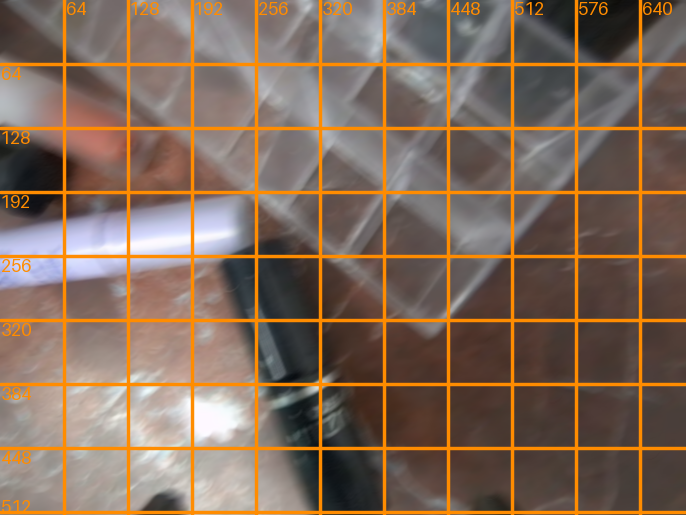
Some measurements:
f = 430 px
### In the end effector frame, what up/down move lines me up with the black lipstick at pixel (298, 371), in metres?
0.017 m up

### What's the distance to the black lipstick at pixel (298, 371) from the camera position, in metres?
0.109 m

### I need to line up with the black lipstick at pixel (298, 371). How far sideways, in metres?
0.008 m left

